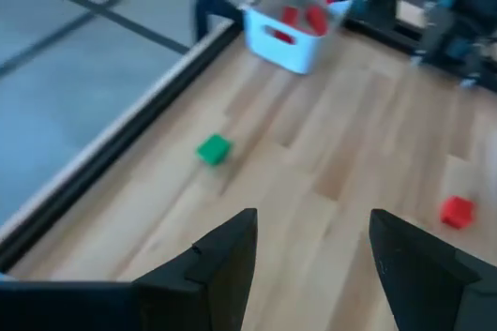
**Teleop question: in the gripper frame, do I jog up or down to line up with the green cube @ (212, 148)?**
down

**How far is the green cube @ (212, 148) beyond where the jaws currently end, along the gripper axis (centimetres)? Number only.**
28.7

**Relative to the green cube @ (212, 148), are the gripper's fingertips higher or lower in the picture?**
lower

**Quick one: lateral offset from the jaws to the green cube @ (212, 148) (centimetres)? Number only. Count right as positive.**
-11.4

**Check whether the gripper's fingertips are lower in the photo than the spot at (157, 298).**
no

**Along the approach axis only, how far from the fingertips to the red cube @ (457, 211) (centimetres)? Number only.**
26.2

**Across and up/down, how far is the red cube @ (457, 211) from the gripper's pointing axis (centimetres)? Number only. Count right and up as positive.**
(20.9, -13.0)

